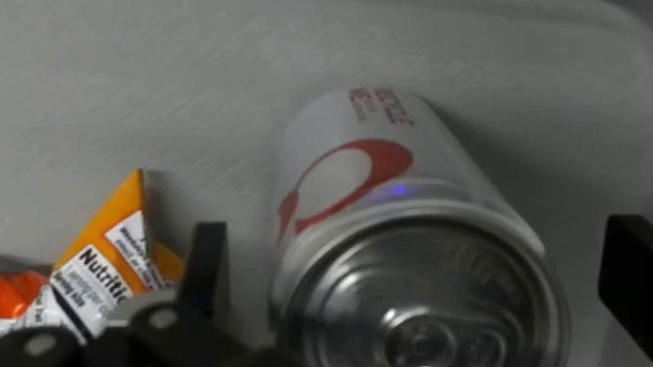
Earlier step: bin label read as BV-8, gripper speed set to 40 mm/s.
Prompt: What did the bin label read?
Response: The bin label read BV-8.

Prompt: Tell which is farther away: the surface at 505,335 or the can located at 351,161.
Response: can located at 351,161

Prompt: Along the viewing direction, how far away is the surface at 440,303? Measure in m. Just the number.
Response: 0.133

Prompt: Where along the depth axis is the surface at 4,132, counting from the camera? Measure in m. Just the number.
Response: 0.217

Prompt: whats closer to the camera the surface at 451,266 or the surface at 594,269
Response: surface at 451,266

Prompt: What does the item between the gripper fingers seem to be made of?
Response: It seems to be made of metal.

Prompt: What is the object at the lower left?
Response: An orange snack wrapper

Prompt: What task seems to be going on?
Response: Picking up an item

